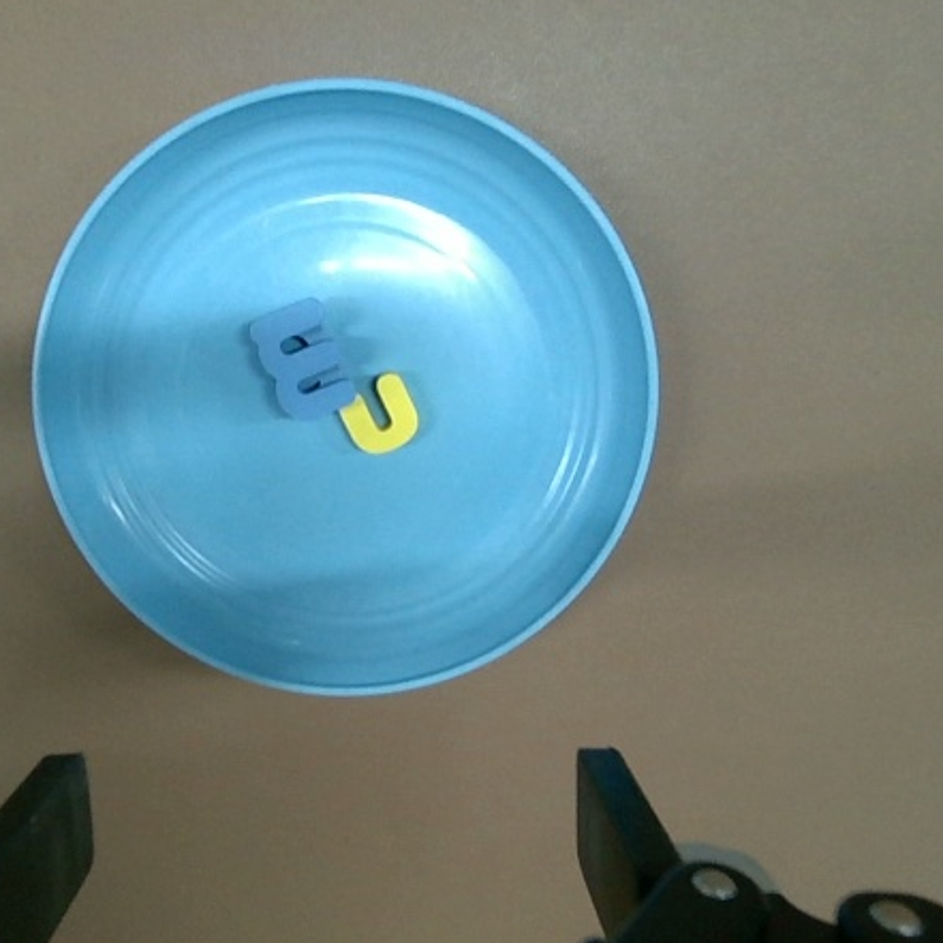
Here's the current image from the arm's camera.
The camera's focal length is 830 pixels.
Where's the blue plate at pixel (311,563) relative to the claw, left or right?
left

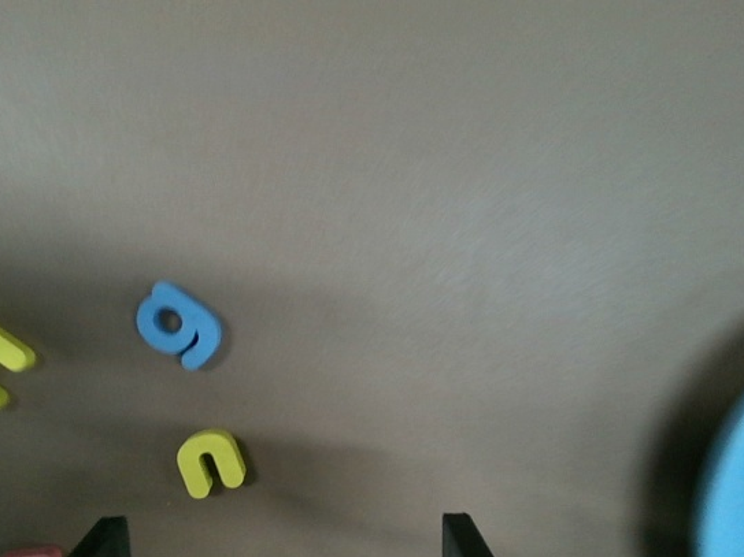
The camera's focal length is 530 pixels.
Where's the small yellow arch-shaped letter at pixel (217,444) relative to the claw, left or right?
left

